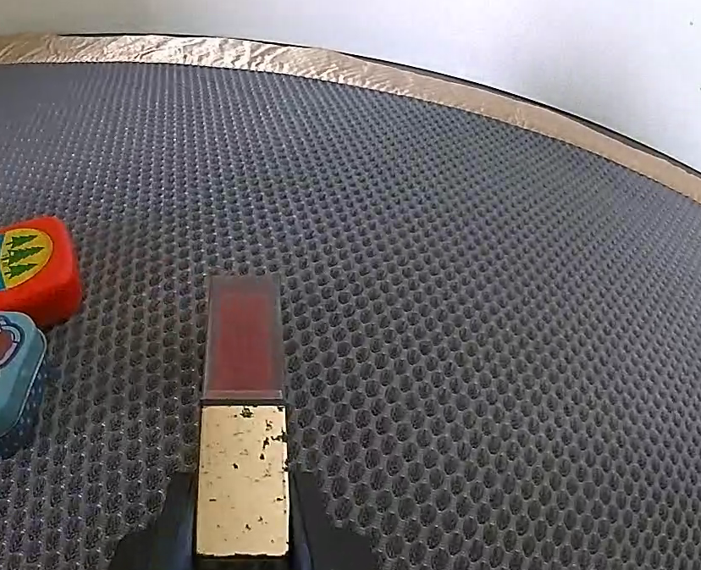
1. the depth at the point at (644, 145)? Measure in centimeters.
34.1 cm
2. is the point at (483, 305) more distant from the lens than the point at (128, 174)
no
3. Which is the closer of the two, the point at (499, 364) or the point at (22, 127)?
the point at (499, 364)
